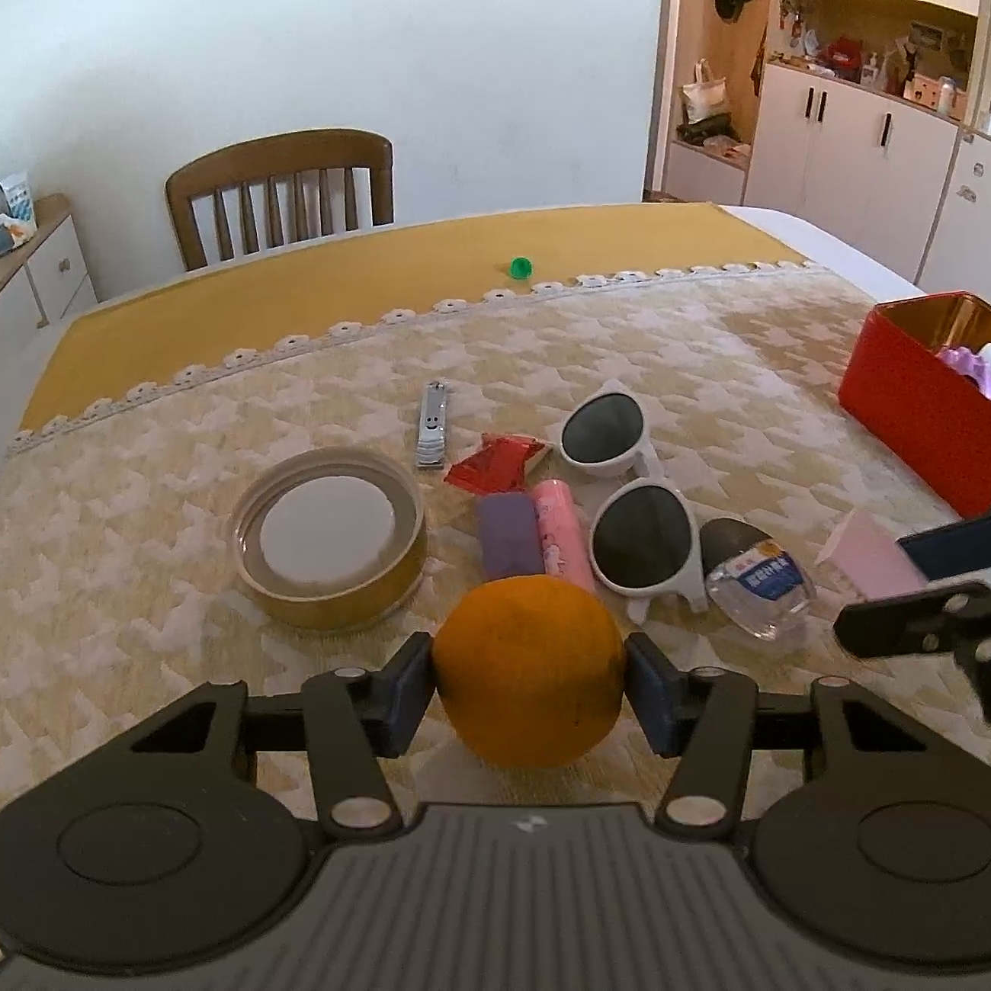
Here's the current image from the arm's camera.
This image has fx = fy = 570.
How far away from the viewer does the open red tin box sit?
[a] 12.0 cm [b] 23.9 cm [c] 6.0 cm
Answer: b
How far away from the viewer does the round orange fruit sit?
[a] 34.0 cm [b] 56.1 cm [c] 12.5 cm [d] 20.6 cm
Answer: c
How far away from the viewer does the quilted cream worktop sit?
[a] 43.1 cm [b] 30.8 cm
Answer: b
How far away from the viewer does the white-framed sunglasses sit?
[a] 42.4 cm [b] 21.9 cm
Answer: b
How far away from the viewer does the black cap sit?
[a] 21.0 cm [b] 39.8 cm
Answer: a
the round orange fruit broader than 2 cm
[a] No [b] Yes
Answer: b
